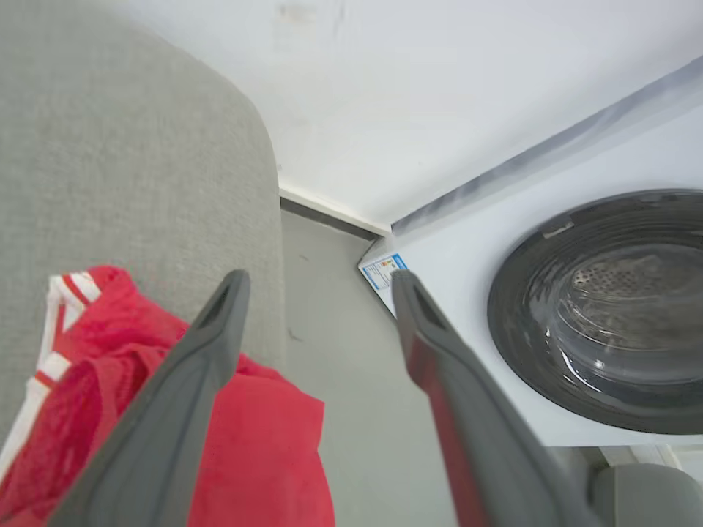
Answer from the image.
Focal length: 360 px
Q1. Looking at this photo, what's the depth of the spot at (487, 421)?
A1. 6.6cm

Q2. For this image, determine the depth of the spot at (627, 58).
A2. 57.1cm

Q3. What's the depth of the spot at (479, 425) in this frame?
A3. 6.6cm

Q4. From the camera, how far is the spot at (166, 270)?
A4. 20.5cm

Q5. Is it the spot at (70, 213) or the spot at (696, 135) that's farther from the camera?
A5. the spot at (696, 135)

